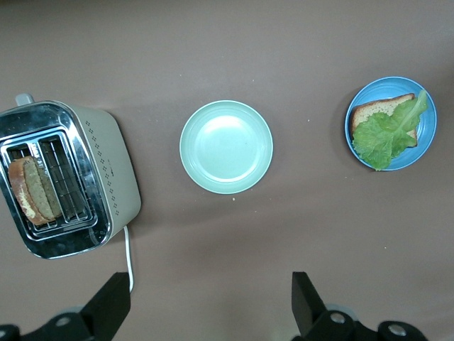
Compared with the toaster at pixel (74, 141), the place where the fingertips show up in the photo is lower.
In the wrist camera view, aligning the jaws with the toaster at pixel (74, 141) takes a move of 23.0cm to the left and 8.8cm up.
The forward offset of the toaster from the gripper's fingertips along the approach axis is 26.7cm.
